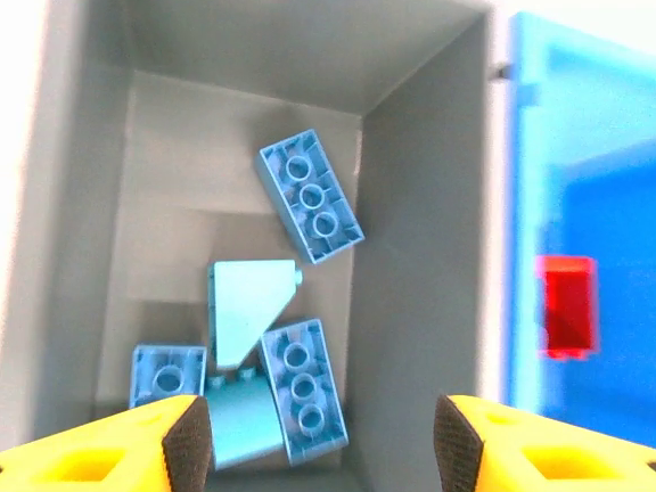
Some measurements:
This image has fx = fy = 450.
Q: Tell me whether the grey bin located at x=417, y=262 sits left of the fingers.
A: no
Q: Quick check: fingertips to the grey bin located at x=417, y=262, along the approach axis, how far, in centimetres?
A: 10.2 cm
